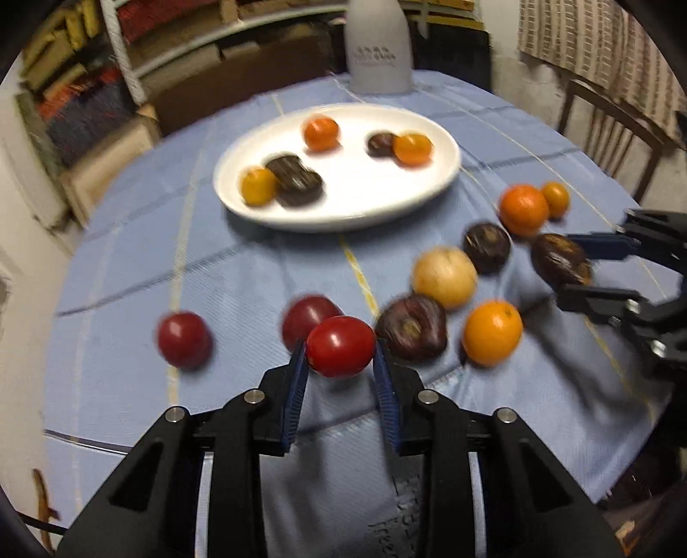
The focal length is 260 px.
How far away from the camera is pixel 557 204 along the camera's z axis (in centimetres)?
18.0

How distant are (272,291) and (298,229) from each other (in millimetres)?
51

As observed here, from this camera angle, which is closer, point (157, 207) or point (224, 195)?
point (224, 195)

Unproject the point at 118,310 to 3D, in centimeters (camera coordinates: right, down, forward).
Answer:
(-23.3, 3.0, 20.4)

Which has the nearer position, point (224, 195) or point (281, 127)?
point (224, 195)

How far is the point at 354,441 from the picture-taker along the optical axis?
0.12 metres

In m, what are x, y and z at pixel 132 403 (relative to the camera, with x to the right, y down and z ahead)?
(-0.166, 0.097, 0.146)

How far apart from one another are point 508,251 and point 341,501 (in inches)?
7.64

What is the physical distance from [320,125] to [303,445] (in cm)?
30.2

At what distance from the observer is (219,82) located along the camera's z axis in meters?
0.83

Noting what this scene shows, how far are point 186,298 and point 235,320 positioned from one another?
0.06 m

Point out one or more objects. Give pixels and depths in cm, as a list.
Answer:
- red tomato (340,346): 10.4 cm
- dark red plum (306,315): 13.6 cm
- tablecloth (241,275): 20.5 cm

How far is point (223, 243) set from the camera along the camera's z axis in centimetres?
23.2

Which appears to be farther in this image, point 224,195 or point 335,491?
point 224,195

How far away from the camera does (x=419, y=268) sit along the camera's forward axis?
15.7cm

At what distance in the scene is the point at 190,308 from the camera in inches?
7.61

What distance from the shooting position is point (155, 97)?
74.3 cm

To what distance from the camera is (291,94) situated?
52.6 cm
